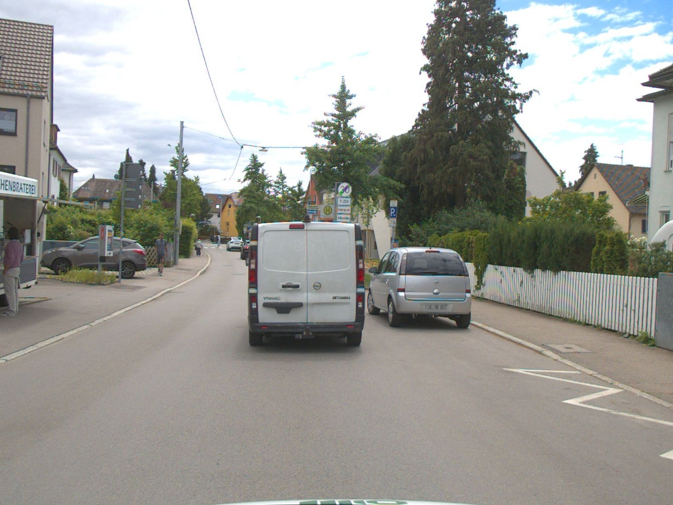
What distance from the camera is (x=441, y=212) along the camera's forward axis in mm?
33278

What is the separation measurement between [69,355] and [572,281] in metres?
10.7

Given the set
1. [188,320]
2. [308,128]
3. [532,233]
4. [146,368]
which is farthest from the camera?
[308,128]

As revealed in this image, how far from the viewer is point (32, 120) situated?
34677mm

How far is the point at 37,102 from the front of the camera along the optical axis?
3472 centimetres

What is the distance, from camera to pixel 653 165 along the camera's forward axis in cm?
2252

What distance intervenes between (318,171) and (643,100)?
12560mm

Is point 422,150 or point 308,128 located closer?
point 308,128

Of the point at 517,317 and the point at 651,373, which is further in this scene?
the point at 517,317

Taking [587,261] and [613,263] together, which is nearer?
[613,263]

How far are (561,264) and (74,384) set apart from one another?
38.5 feet

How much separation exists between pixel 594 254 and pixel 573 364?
5837mm

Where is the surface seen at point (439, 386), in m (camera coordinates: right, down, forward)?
(1.20, 1.48, 7.94)

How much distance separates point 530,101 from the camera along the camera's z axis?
107ft

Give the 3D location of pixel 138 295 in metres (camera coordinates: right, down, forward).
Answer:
(-6.10, 1.26, 20.80)

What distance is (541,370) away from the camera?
30.6 feet

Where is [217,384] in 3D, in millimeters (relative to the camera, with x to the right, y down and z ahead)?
(-1372, 1449, 7808)

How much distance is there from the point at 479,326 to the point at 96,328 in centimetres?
782

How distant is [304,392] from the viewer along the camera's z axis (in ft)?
24.5

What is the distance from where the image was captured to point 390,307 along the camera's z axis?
571 inches

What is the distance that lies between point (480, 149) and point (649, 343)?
65.6 ft

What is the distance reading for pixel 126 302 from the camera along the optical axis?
18.5m

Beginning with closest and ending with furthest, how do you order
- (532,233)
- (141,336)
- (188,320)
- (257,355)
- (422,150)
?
(257,355) < (141,336) < (188,320) < (532,233) < (422,150)
